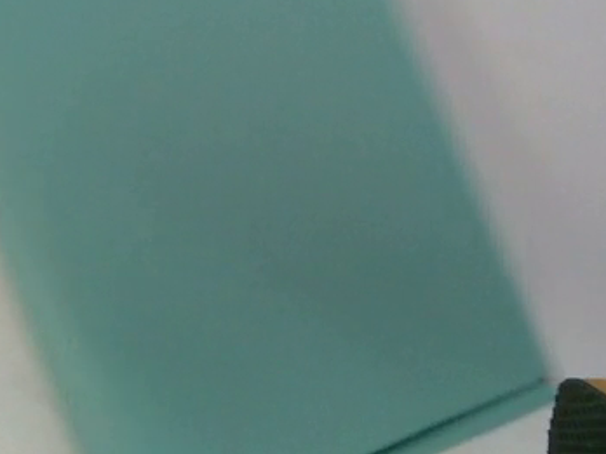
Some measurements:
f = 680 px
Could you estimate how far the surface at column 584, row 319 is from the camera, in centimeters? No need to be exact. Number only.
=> 22
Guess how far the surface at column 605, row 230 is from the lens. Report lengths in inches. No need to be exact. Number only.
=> 9
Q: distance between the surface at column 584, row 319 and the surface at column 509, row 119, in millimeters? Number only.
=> 66
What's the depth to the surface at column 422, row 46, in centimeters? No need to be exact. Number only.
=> 21
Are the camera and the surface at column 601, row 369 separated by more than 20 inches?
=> no
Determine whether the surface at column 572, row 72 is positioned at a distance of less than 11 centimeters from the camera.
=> no
